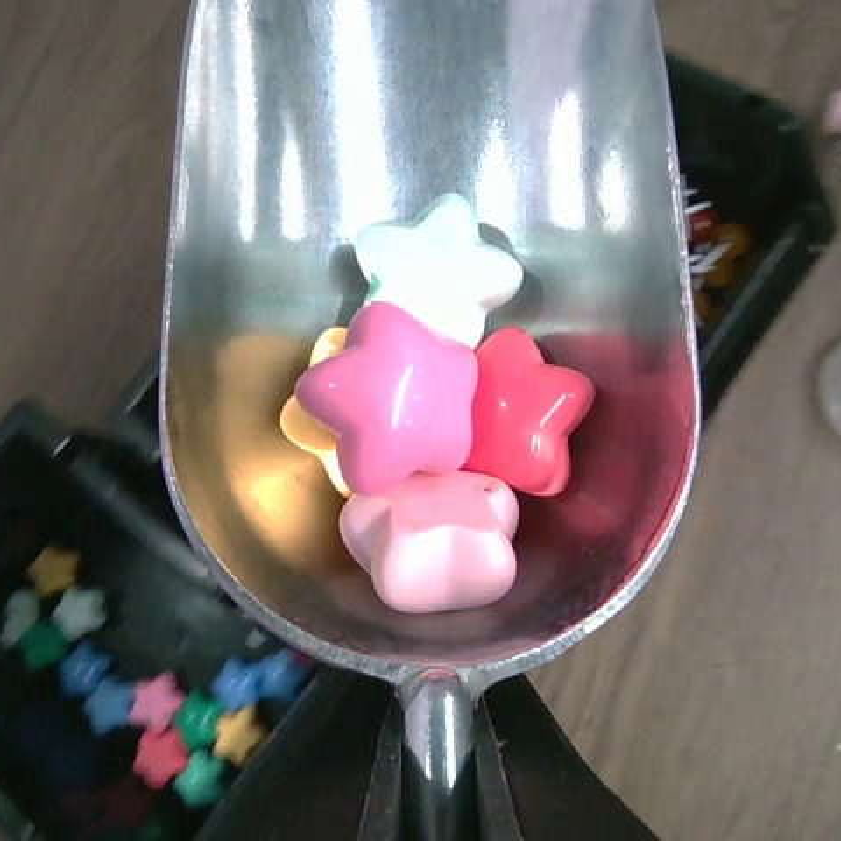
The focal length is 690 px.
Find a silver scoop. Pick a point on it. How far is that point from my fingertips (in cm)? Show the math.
Where the fingertips would meet: at (438, 676), depth ~ 9.5 cm
Silver scoop: at (332, 114), depth ~ 10.3 cm
Forward = object depth - fingertip depth = 10.3 - 9.5 = 0.8 cm
Right of the fingertips ~ -1.6 cm
Down from the fingertips ~ -8.2 cm
Total distance = sqrt(forward**2 + right**2 + down**2) = sqrt(0.8**2 + (-1.6)**2 + (-8.2)**2) = 8.4 cm
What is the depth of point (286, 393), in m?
0.101
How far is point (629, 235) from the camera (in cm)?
8.7
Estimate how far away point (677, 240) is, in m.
0.080
